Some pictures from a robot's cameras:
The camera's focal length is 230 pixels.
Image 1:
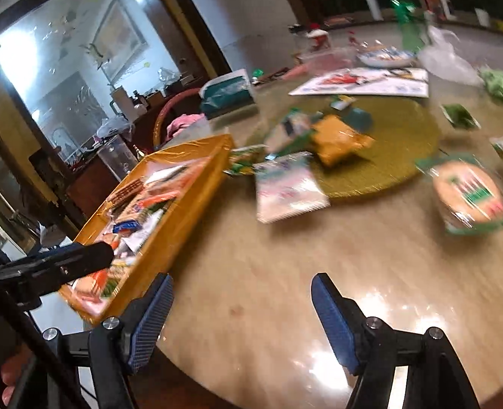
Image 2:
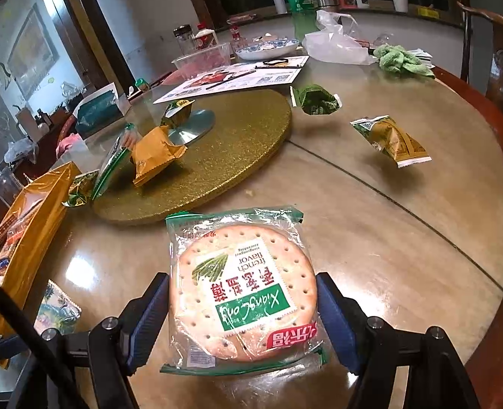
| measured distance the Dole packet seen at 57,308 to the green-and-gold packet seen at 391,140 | 303 mm |
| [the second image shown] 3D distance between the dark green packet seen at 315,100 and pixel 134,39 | 2024 mm |
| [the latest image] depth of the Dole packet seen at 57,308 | 120 mm |
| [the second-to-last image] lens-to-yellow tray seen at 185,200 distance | 255 mm |
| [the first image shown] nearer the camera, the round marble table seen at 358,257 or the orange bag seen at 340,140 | the round marble table |
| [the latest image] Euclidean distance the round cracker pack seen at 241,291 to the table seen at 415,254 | 130 mm |
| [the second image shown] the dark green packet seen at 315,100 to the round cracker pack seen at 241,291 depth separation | 136 mm |
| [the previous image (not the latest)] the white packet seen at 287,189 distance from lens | 231 mm |
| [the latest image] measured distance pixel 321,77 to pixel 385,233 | 345 mm |
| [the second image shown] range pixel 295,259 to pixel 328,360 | 69 mm |
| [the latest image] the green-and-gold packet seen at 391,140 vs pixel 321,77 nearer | the green-and-gold packet seen at 391,140 |
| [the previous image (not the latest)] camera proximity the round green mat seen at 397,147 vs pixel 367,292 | pixel 367,292 |
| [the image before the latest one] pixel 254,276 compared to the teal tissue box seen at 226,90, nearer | pixel 254,276 |
